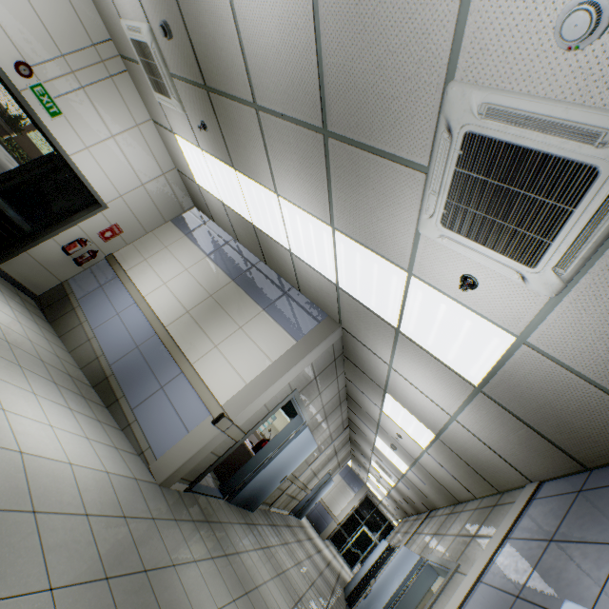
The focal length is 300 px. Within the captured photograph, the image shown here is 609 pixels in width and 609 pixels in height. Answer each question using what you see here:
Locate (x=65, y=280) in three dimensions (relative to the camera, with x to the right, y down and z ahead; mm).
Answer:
(-5096, -517, 6484)

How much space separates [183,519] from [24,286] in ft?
18.1

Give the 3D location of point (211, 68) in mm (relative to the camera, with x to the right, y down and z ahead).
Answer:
(-982, -2504, 3225)

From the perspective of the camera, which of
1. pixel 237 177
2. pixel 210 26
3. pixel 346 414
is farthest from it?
pixel 346 414

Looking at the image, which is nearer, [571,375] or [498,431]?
[571,375]

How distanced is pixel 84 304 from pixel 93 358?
1466mm

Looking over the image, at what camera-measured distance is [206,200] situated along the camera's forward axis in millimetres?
6359

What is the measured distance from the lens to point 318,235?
367 cm

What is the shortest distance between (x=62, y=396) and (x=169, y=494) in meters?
1.82

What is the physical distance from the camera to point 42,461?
7.92ft

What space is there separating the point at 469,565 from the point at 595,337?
305cm

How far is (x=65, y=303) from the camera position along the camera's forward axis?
6.07 meters

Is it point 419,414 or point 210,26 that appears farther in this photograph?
point 419,414

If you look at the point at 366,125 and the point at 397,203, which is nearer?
the point at 366,125

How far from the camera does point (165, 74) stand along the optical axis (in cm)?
409

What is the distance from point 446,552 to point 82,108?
29.7ft

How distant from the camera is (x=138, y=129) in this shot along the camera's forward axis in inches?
231

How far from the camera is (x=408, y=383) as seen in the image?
428 centimetres

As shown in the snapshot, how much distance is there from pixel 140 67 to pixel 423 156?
508 centimetres

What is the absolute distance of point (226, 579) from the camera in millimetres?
3717

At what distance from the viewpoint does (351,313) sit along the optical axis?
14.1 feet

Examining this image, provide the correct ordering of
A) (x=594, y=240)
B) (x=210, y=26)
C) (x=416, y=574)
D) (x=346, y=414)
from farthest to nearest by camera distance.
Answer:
(x=346, y=414) → (x=416, y=574) → (x=210, y=26) → (x=594, y=240)

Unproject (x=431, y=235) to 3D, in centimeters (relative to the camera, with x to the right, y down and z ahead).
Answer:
(95, -51, 227)
